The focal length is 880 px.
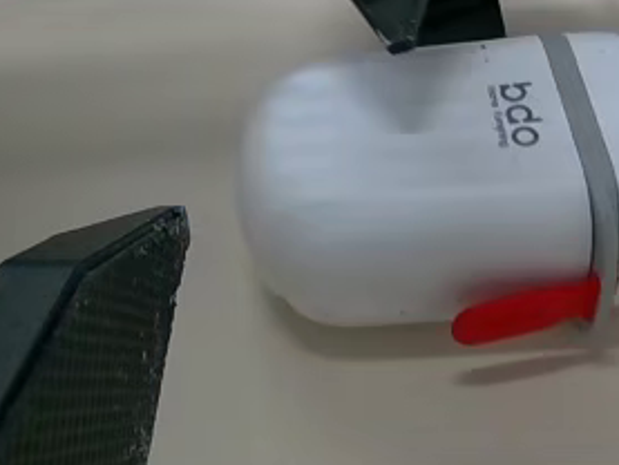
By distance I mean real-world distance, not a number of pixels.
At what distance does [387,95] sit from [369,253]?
3.7cm

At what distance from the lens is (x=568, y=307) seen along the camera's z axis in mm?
168

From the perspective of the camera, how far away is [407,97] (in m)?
0.187

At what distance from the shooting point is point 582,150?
0.172m

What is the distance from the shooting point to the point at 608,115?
0.176 m

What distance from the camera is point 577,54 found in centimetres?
18.8

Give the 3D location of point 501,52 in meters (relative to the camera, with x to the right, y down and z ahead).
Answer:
(0.043, -0.040, 0.191)

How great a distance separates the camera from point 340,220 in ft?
0.576

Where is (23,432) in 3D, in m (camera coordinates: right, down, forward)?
(-0.020, 0.014, 0.065)

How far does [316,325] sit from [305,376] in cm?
1.4

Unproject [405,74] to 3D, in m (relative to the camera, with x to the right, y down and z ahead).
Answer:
(0.021, -0.035, 0.191)

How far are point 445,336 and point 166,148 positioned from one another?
0.329 ft

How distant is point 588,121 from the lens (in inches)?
6.94

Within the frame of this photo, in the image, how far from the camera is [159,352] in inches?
3.82

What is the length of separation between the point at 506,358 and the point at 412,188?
0.126 ft

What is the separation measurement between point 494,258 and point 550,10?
5.62 inches

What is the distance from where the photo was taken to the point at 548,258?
6.67 inches
